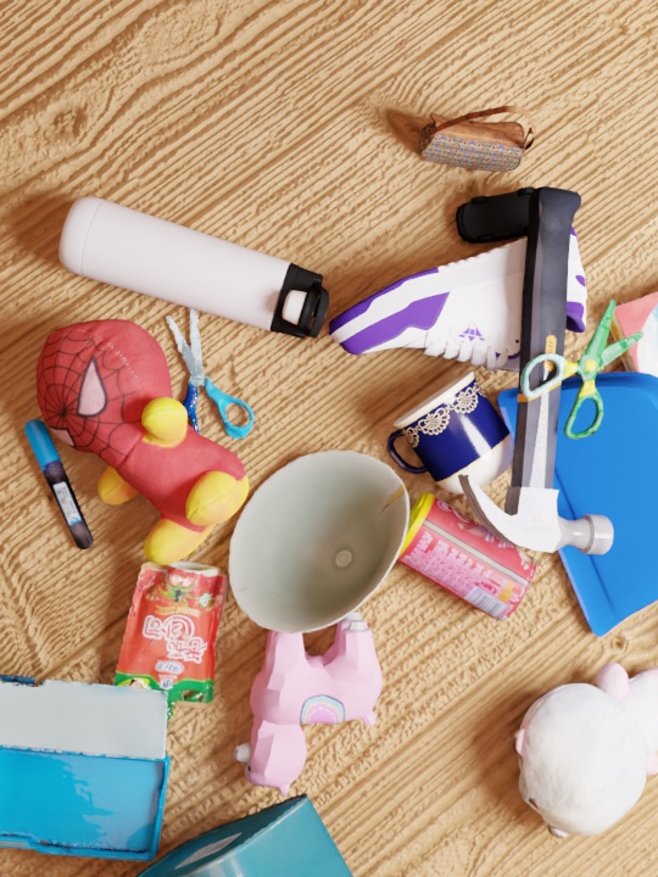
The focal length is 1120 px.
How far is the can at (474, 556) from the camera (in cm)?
100.3
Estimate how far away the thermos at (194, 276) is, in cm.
96.4
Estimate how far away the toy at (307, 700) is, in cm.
98.3
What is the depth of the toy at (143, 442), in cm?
94.7
